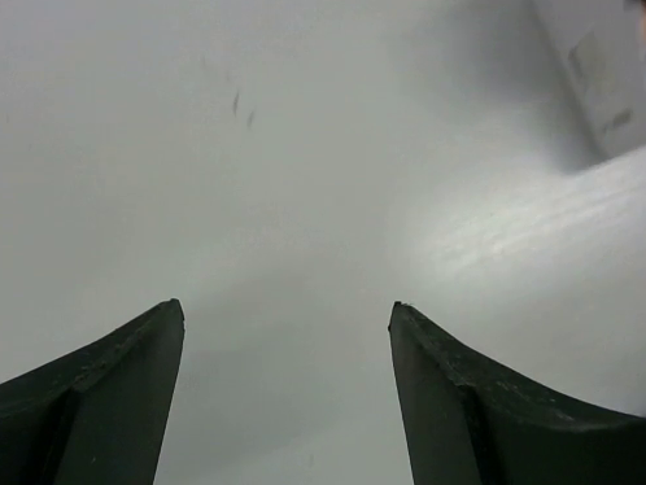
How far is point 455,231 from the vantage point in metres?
0.374

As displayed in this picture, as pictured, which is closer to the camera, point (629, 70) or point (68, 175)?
point (629, 70)

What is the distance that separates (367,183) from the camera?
0.382 metres

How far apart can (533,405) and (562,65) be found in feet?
1.125

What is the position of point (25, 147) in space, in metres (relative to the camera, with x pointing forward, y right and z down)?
(0.410, -0.246, -0.079)

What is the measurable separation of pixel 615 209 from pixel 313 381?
0.819 ft

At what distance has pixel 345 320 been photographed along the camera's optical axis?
37.6 cm

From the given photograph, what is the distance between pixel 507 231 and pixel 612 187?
0.261ft

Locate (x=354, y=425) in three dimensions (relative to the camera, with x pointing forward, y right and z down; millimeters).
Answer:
(370, 23, 134)

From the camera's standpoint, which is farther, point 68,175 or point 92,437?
point 68,175

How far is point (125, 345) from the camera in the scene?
4.14 inches

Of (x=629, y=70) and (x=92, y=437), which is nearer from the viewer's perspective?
(x=92, y=437)

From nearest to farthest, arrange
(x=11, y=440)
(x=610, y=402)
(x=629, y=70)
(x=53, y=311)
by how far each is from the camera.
1. (x=11, y=440)
2. (x=629, y=70)
3. (x=610, y=402)
4. (x=53, y=311)

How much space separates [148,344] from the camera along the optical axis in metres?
0.117

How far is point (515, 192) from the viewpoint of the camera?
37.2cm

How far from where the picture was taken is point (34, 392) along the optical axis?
8.0cm

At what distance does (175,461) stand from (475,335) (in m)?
0.243

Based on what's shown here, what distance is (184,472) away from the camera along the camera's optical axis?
1.242 ft

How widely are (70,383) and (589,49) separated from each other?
13.46 inches

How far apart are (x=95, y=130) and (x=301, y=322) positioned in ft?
0.746

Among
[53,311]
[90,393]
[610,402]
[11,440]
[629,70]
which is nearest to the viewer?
[11,440]

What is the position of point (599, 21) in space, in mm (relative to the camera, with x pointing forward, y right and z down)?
(302, 162, -130)

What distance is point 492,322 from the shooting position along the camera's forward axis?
366 mm
